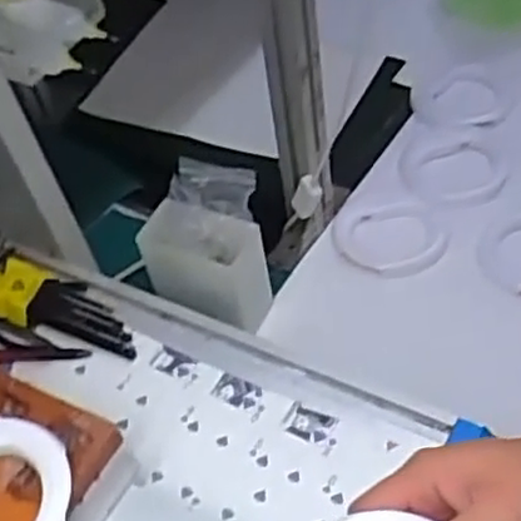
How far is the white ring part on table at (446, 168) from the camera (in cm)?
103.8
